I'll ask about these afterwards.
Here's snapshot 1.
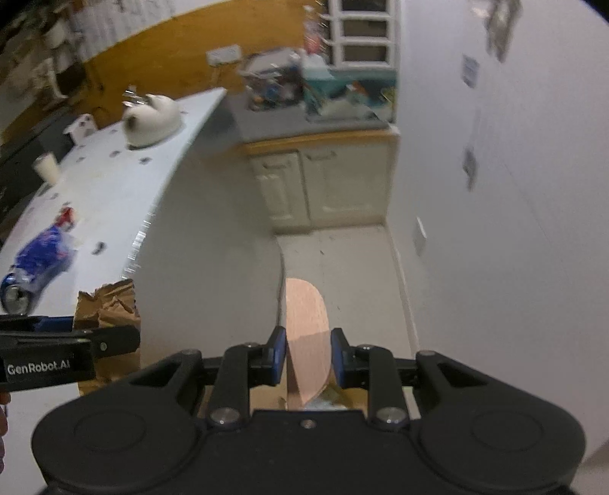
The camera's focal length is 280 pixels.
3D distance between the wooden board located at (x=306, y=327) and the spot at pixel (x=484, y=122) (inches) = 18.8
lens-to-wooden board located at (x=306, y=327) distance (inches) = 5.3
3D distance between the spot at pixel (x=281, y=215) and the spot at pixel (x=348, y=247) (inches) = 13.0
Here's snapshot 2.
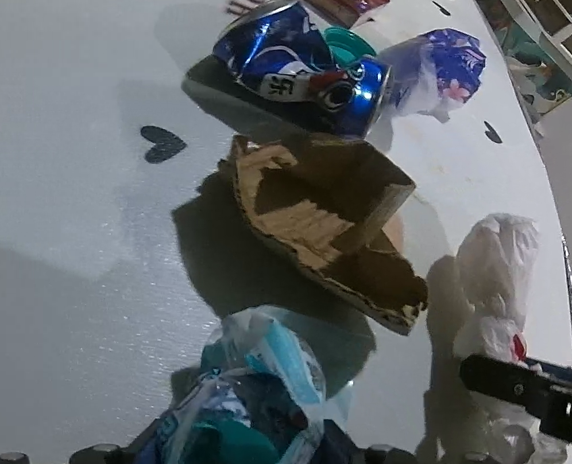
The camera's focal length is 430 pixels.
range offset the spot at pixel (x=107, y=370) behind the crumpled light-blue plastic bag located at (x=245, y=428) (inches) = 1.6
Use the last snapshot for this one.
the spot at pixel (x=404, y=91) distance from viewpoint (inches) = 10.6
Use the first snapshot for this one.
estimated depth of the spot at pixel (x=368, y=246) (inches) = 49.6
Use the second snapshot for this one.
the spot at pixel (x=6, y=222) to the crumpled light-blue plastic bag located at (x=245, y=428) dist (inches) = 5.5
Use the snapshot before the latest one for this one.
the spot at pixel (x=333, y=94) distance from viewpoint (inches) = 33.1
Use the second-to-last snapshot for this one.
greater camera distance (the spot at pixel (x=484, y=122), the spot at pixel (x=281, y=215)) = spot at pixel (x=281, y=215)
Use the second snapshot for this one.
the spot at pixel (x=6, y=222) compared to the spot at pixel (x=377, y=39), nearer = spot at pixel (x=6, y=222)
